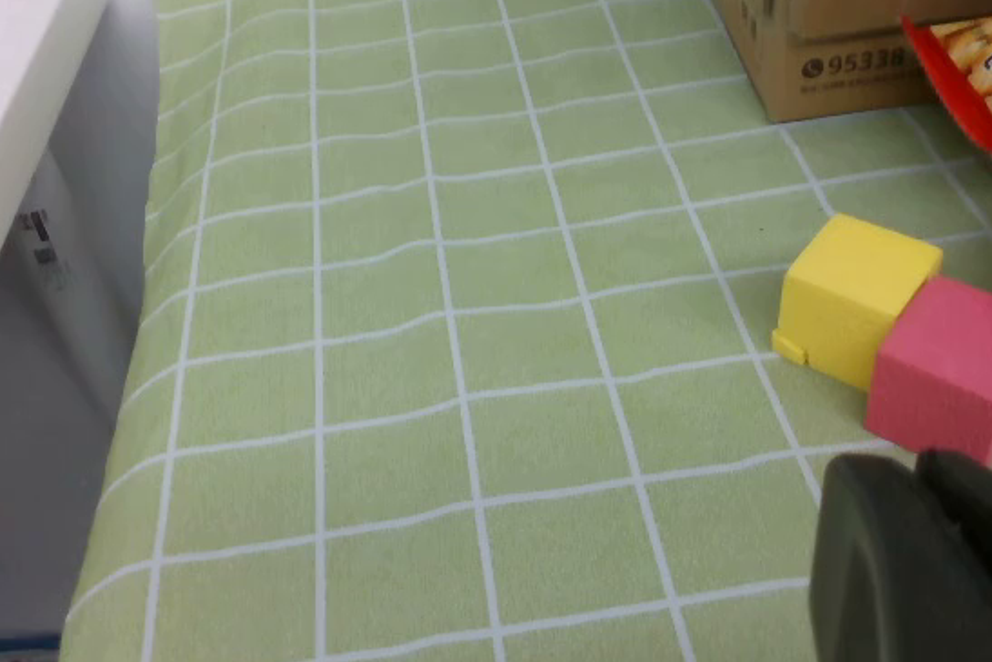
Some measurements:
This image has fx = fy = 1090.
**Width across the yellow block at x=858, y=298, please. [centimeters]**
Best guess: 3.5 centimeters.

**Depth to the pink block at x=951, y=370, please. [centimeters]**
The depth is 30.9 centimeters.

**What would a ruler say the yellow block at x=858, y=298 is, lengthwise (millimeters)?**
51 millimeters or so.

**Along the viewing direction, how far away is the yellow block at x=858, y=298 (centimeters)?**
Its depth is about 33.4 centimeters.

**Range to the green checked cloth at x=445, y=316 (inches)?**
I'd estimate 15.7 inches.

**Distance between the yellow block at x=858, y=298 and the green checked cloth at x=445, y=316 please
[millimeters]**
Around 144 millimeters, point to point.

